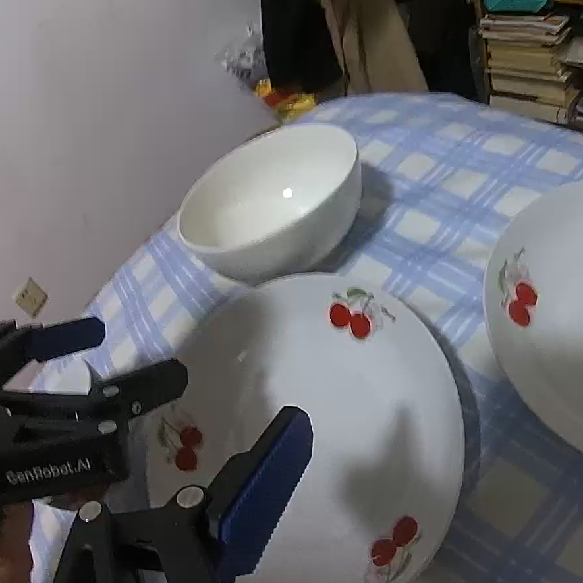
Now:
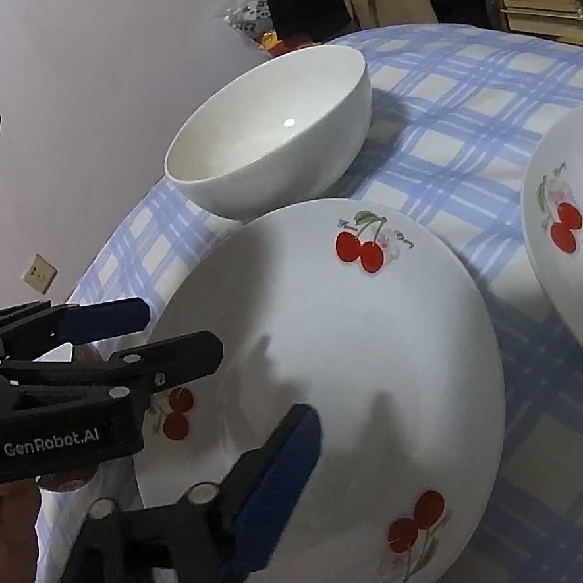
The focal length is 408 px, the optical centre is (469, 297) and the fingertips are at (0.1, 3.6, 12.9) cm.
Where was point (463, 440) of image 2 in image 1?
[431, 476]
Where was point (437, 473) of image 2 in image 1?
[410, 503]
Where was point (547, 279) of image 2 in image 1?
[501, 350]
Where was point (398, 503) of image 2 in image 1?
[380, 526]
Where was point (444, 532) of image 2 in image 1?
[416, 549]
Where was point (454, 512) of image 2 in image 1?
[424, 534]
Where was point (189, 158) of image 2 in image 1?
[200, 222]
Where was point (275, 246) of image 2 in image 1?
[278, 312]
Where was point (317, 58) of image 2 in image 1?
[316, 138]
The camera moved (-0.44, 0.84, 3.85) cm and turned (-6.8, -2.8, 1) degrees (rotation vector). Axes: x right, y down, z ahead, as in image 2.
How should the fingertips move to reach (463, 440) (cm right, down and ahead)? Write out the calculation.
Match in image 1: (431, 476)
Lens distortion: too large to triangulate
Depth by eye ≈ 13.6 cm
Right of the camera ≈ -0.2 cm
Down from the camera ≈ 5.0 cm
Offset = (right, down, depth) - fingertips = (-0.2, 5.0, 13.6) - (0.1, 3.6, 12.9) = (-0.3, 1.4, 0.7) cm
Would closing now pinch that exact spot? maybe
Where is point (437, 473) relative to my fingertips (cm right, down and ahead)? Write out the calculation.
Match in image 1: (410, 503)
Lens distortion: too large to triangulate
Depth by eye ≈ 13.8 cm
Right of the camera ≈ -1.2 cm
Down from the camera ≈ 6.4 cm
Offset = (right, down, depth) - fingertips = (-1.2, 6.4, 13.8) - (0.1, 3.6, 12.9) = (-1.3, 2.8, 0.9) cm
Would closing now pinch that exact spot? no
